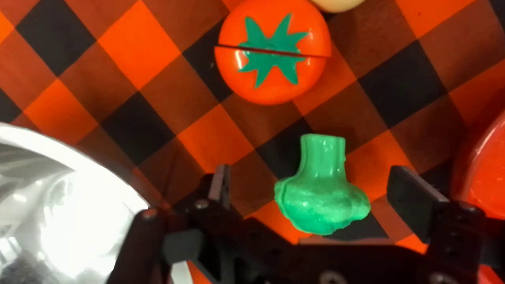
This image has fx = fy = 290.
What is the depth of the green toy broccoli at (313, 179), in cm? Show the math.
Physical span: about 5.3 cm
Opposite edges: (300, 146), (334, 231)
Span in pixels = sqrt((334 - 300)^2 + (231 - 146)^2) = 92 px
Distance = focal length * physical span / span in pixels = 290 * 5.3 / 92 = 16.7 cm
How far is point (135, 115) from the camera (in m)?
0.200
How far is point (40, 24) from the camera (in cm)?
18.6
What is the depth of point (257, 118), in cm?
19.3
